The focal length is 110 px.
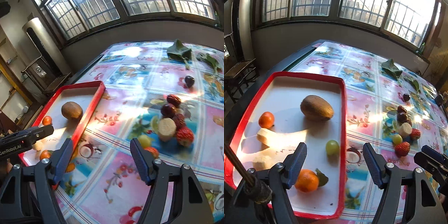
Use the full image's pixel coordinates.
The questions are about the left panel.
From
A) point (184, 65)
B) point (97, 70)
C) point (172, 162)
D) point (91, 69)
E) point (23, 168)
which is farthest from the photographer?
point (91, 69)

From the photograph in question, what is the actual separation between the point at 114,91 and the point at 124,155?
0.569 feet

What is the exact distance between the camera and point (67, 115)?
23.1cm

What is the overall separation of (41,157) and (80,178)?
91mm

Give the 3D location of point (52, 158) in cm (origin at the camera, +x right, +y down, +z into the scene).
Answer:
(-4.9, 4.0, 7.3)

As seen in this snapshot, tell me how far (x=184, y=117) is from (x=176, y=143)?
0.053 meters

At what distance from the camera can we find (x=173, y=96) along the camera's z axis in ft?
0.588

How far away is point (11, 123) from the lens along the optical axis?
49.23 inches

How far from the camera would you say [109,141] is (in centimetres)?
19.0

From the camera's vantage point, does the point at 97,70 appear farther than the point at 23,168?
Yes

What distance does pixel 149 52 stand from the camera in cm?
36.7

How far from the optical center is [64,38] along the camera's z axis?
1.512 m

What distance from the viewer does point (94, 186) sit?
5.49 inches

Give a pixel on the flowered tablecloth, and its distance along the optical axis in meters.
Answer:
(137, 77), 0.287 meters

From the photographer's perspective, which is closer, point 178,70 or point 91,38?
point 178,70

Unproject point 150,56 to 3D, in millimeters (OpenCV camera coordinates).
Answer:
(154, -216, 353)

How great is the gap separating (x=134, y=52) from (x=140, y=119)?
0.347m

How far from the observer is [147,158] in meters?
0.080
